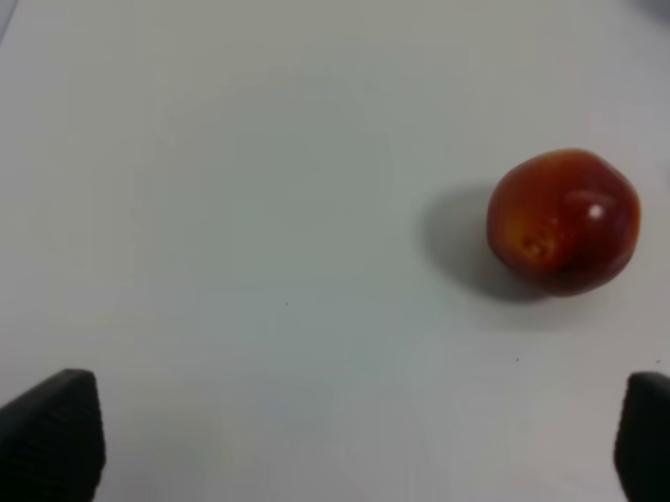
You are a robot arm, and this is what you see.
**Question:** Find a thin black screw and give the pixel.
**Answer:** The camera can't see the thin black screw from here.

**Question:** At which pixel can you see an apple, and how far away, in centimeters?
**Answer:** (564, 222), 30.8 cm

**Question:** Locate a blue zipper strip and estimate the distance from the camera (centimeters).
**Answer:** The camera can't see the blue zipper strip from here.

